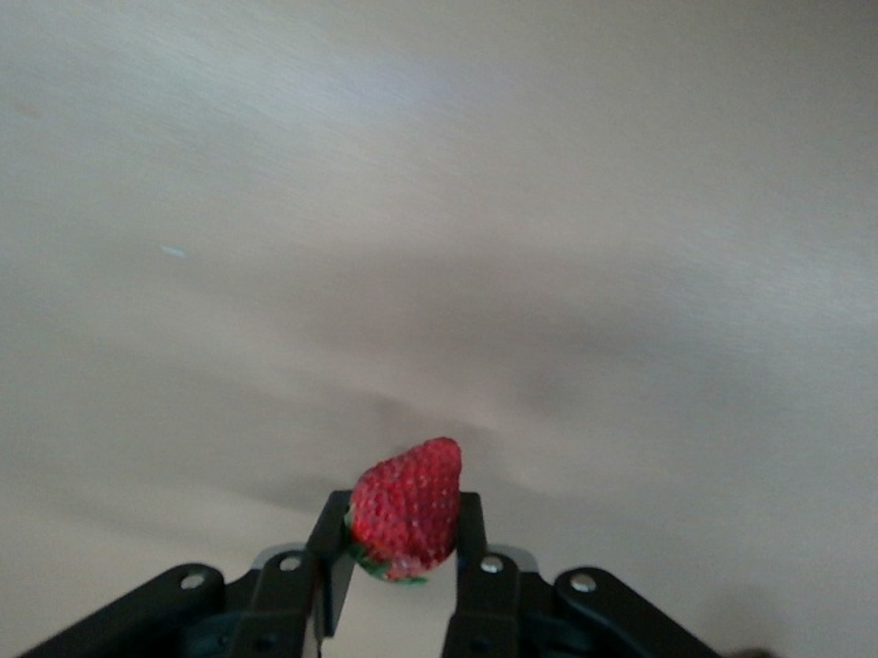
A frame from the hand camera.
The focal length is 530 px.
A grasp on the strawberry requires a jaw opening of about 2.9 cm.
